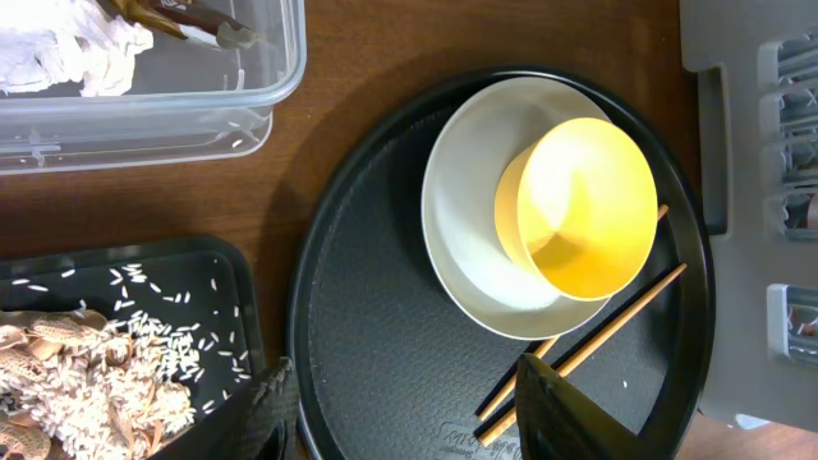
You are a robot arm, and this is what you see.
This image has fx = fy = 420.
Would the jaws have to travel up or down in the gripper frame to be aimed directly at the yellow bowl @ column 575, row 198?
down
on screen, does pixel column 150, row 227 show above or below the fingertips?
above
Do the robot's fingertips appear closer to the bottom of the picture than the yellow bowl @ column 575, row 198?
yes
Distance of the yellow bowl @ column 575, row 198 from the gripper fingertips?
approximately 271mm
